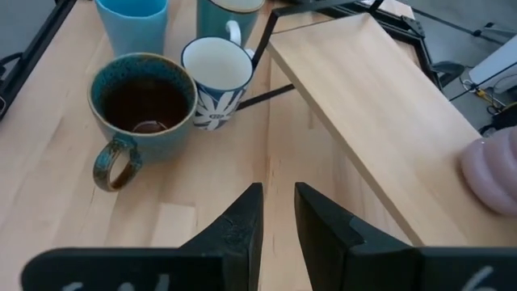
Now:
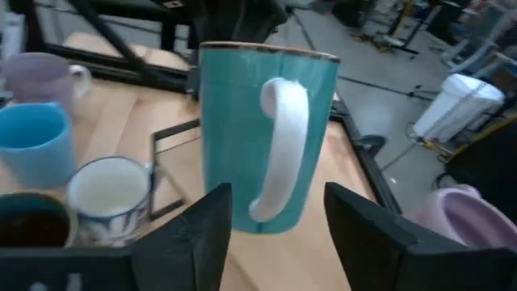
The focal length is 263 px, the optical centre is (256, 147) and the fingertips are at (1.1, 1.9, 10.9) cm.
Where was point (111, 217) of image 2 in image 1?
[222, 91]
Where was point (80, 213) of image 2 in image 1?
[196, 82]
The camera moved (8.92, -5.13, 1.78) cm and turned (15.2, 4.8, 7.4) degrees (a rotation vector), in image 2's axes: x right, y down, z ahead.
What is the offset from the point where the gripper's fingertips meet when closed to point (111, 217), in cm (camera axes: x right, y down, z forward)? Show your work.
Match in image 1: (222, 91)
Lens distortion: small
With the camera's turn undone = (222, 91) rotated by (-15.2, -4.8, -7.4) degrees = (198, 167)
Parallax in x = 198 - 111 = 87 px
Pixels from centre = 198 - 256 = -58 px
Depth = (focal length * move right - pixels from centre * move ahead) / parallax = (263 * 8.92 - (-58) * 1.78) / 87 = (2345.96 - (-103.24)) / 87 = 2449.2 / 87 = 28.2 cm
Right of the camera ≈ -15.7 cm
Down from the camera ≈ 7.5 cm
Offset = (right, down, depth) - fingertips = (-15.7, 7.5, 28.2) - (1.1, 1.9, 10.9) = (-16.8, 5.6, 17.3) cm
Between the fingers? no
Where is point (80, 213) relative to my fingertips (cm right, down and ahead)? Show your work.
Match in image 1: (196, 82)
Lens distortion: small
With the camera's turn undone = (196, 82) rotated by (-15.2, -4.8, -7.4) degrees = (171, 162)
Parallax in x = 171 - 80 = 91 px
Pixels from centre = 171 - 256 = -85 px
Depth = (focal length * move right - pixels from centre * move ahead) / parallax = (263 * 8.92 - (-85) * 1.78) / 91 = (2345.96 - (-151.3)) / 91 = 2497.26 / 91 = 27.4 cm
Right of the camera ≈ -18.6 cm
Down from the camera ≈ 7.0 cm
Offset = (right, down, depth) - fingertips = (-18.6, 7.0, 27.4) - (1.1, 1.9, 10.9) = (-19.7, 5.1, 16.5) cm
Between the fingers? no
